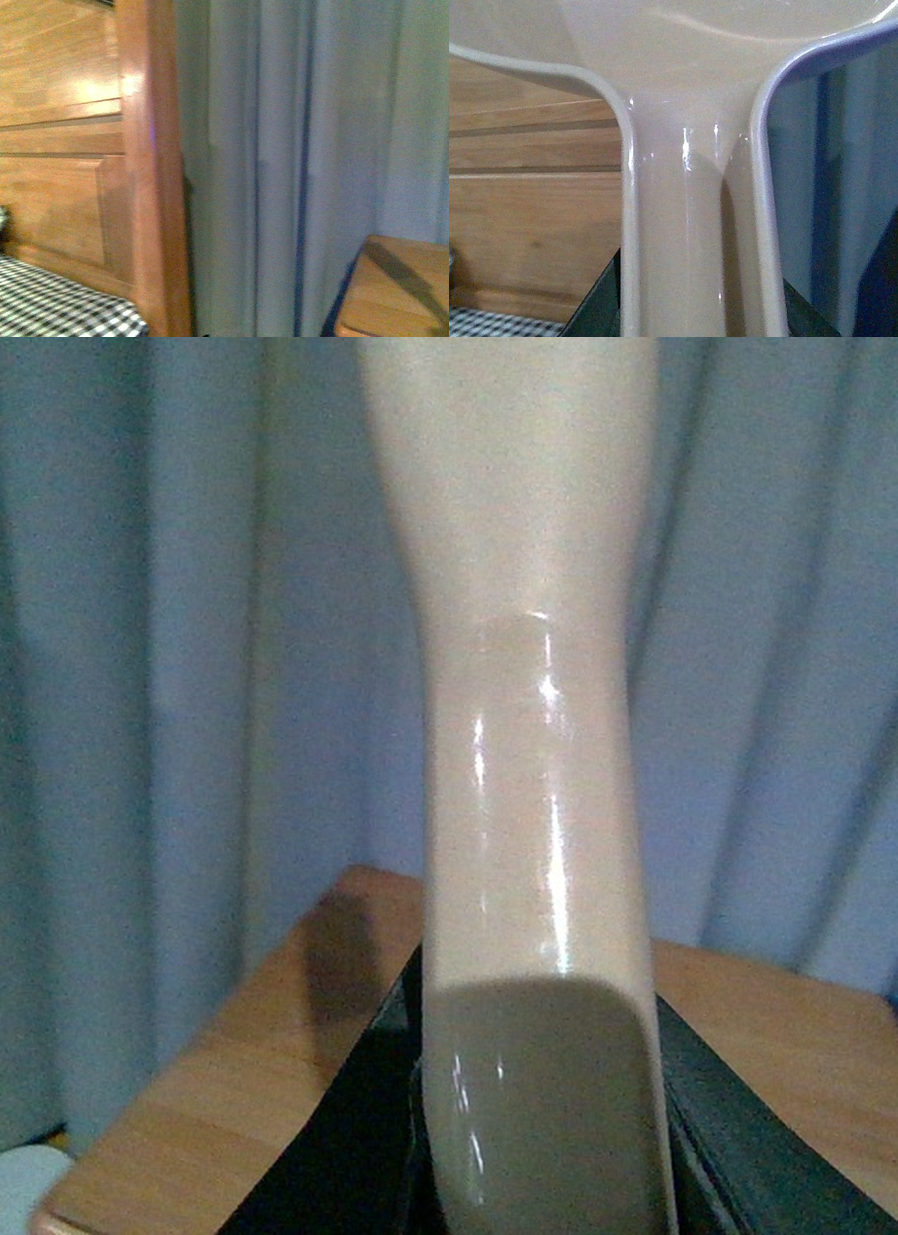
| range to the surface at x=742, y=15 | 15.5 cm. |
| camera depth of the surface at x=582, y=51 | 15.9 cm. |
| more distant: the surface at x=518, y=262 or the surface at x=514, y=19 | The surface at x=518, y=262. |
| Euclidean the surface at x=582, y=51–the surface at x=742, y=15 | 6.7 cm. |
| camera depth of the surface at x=654, y=156 | 9.0 cm. |
